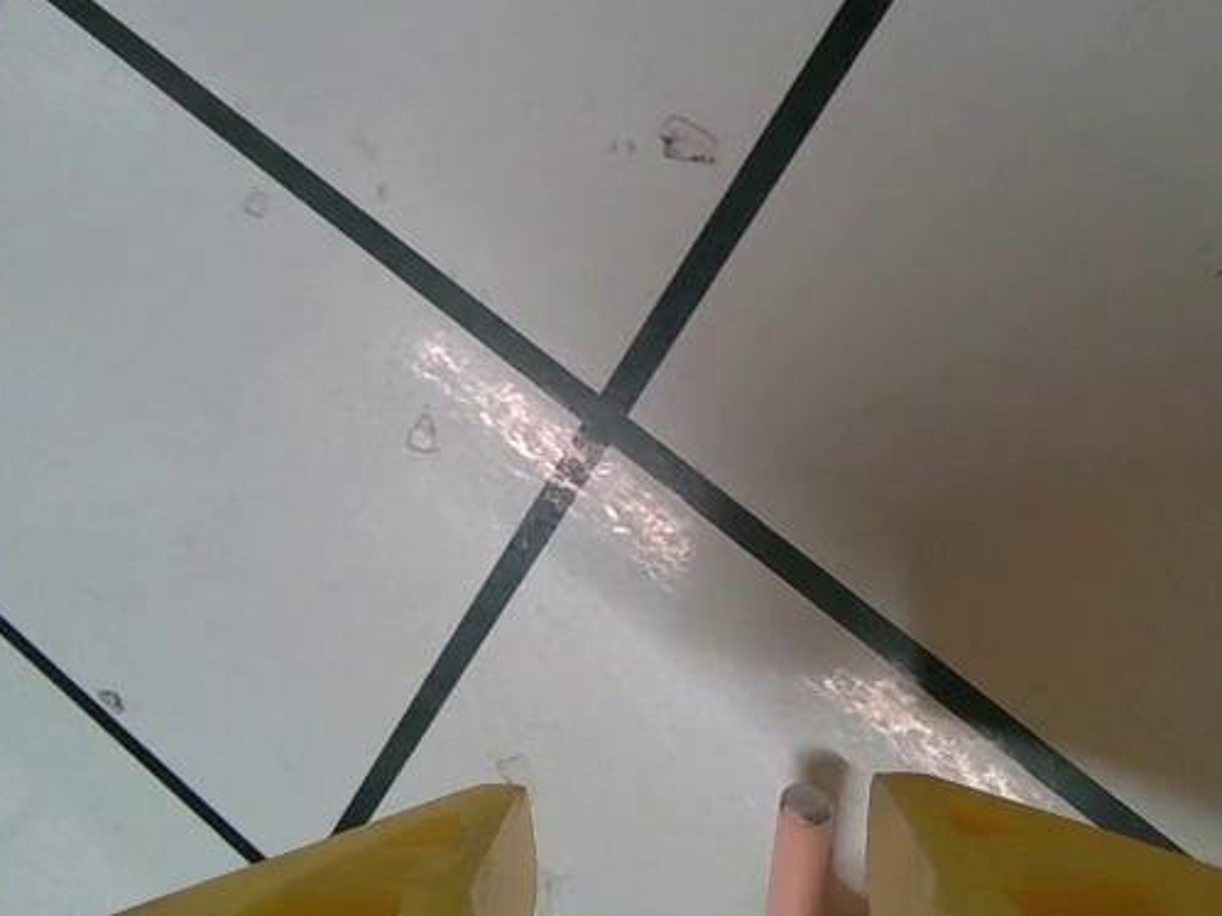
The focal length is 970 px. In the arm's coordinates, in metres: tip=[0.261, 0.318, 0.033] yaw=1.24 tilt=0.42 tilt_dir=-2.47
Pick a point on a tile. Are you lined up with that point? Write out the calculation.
Tile: pixel (995, 243)
Spot straight below the gripper: (761, 724)
Gap right in the image ~ 0.024 m
Gap up in the image ~ 0.054 m
Image right, in the arm's axes = (cos(yaw), sin(yaw)) = (cos(1.24), sin(1.24)) = (0.325, 0.946)
Image up, in the arm's axes = (-sin(yaw), cos(yaw)) = (-0.946, 0.325)
Move = gap right * image right + gap up * image up = 0.024 * (0.325, 0.946) + 0.054 * (-0.946, 0.325) = (-0.043, 0.040) m
Goal = tip + move = (0.261, 0.318) + (-0.043, 0.040) = (0.218, 0.358) m
Distance to move = sqrt((-0.043)**2 + 0.040**2) = 0.059 m
Lined up (within 0.02 m)? 0.059 >= 0.02, so no
